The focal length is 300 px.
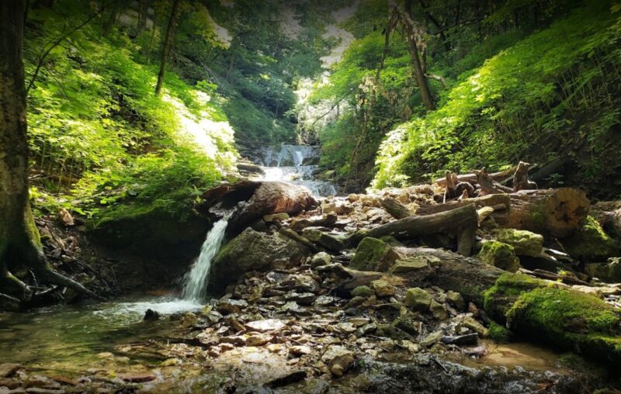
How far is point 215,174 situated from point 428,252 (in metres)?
5.71

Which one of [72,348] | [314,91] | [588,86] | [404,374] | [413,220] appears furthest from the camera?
[314,91]

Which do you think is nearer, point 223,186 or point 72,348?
point 72,348

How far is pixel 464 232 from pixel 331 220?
261cm

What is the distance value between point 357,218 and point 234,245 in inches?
109

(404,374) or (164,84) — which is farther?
(164,84)

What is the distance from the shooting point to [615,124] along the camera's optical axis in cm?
653

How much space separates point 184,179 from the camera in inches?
310

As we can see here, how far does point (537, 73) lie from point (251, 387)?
32.3 ft

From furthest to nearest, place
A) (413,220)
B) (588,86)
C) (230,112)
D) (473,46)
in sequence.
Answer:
1. (230,112)
2. (473,46)
3. (588,86)
4. (413,220)

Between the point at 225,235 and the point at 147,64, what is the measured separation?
29.7ft

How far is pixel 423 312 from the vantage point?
3518 mm

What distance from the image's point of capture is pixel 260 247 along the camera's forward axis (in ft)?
18.6

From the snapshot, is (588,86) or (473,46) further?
(473,46)

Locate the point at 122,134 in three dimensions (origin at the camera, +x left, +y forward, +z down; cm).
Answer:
(551, 891, -183)

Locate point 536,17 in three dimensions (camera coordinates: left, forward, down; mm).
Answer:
(-7844, 10547, -6229)

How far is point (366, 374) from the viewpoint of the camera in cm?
246

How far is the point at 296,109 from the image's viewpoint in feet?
81.6

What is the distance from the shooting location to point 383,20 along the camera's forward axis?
51.7 ft

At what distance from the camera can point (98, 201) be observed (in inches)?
295

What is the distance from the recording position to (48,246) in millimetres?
5887

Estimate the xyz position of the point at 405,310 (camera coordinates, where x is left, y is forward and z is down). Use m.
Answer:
(-1.10, 3.53, 1.32)

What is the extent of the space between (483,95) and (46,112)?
1026 cm
